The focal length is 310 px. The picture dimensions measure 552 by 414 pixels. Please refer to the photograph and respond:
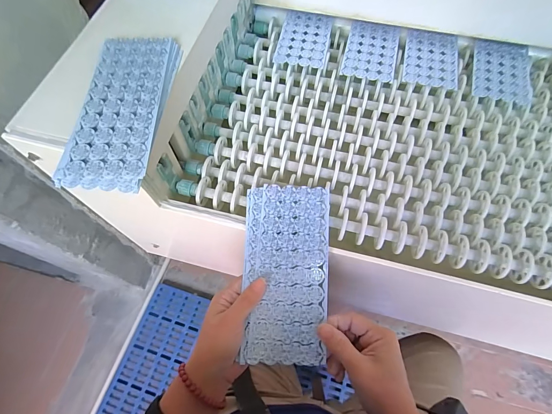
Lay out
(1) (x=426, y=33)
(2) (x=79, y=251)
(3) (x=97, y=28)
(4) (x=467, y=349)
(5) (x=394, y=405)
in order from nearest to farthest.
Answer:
(5) (x=394, y=405) → (3) (x=97, y=28) → (1) (x=426, y=33) → (2) (x=79, y=251) → (4) (x=467, y=349)

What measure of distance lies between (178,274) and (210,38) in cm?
106.2

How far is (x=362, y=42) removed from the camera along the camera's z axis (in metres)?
0.53

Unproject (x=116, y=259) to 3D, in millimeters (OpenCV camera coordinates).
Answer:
(-531, 174, 1045)

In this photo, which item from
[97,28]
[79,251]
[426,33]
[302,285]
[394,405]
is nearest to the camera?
[394,405]

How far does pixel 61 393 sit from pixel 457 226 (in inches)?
56.39

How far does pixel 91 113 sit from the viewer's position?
0.34m

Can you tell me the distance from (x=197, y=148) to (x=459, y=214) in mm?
369

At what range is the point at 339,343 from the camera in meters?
0.32

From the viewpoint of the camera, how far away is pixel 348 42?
1.744ft

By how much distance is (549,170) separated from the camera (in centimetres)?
43.3

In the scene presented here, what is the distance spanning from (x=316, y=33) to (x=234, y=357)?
1.692 ft

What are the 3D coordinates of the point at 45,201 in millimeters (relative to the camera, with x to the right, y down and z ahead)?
(-518, -11, 704)

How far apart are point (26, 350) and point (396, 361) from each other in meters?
1.48

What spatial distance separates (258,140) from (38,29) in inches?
20.28

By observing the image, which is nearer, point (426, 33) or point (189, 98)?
point (189, 98)

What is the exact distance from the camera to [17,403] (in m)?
1.15

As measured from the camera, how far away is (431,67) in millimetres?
502

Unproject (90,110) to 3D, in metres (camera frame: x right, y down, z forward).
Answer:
(-0.199, -0.103, 0.337)

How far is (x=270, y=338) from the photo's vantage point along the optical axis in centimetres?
33.5

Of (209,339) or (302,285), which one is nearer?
(209,339)

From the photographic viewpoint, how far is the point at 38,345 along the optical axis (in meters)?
1.23

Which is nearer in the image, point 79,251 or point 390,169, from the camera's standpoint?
point 390,169
